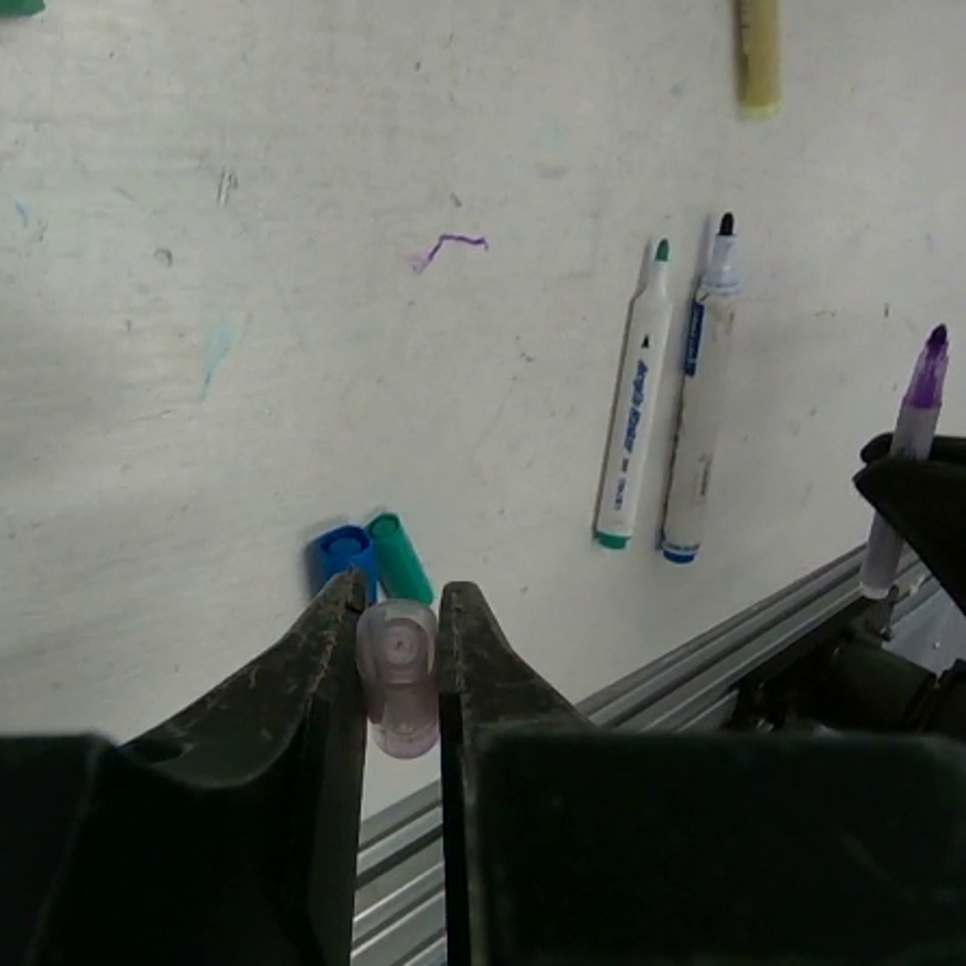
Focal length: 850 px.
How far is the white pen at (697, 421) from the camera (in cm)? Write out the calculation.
Physical span ≈ 13.8 cm
Edges: (678, 563), (726, 212)
Span in the image = √((726 - 678)² + (563 - 212)²) = 354 px
Distance from the camera = focal length · physical span / span in the image = 850 · 13.8 / 354 = 33.1 cm
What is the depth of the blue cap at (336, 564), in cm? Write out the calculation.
Physical span ≈ 1.7 cm
Edges: (314, 564), (377, 564)
Span in the image = 377 - 314 = 63 px
Distance from the camera = focal length · physical span / span in the image = 850 · 1.7 / 63 = 22.9 cm
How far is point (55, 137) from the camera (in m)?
0.153
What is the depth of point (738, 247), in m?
0.319
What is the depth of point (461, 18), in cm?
20.2
